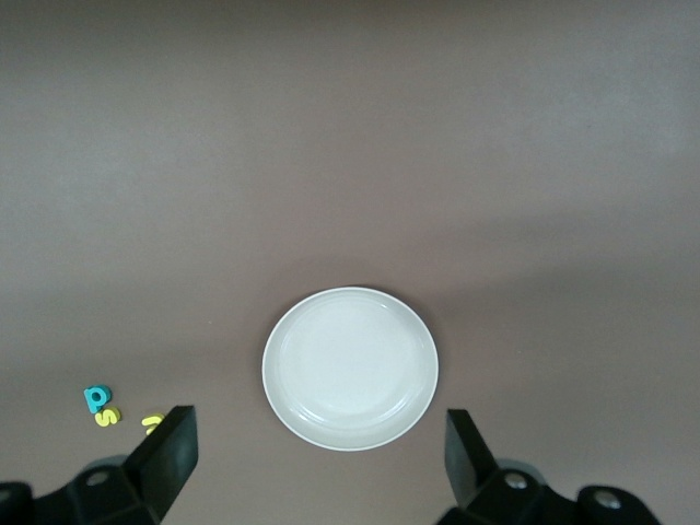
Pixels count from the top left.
**Figure out whether the beige plate located at (350, 366) lies left or right of the hand.**
right

**how far till the fingertips are even with the beige plate located at (350, 366)
I need it in inches. Roughly is fine. Number only.**
13

